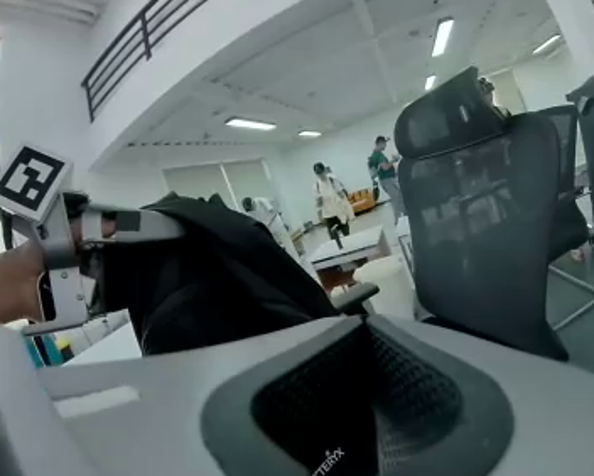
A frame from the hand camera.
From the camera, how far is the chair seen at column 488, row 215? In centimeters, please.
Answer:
45.8 cm.
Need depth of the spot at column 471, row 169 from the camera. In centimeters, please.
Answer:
47.5 cm.
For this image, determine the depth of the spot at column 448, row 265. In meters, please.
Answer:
0.625 m.
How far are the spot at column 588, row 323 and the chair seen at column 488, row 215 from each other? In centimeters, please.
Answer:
101.1 cm.
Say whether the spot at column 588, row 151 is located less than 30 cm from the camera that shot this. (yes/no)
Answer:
No.
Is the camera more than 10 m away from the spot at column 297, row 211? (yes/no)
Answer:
No.
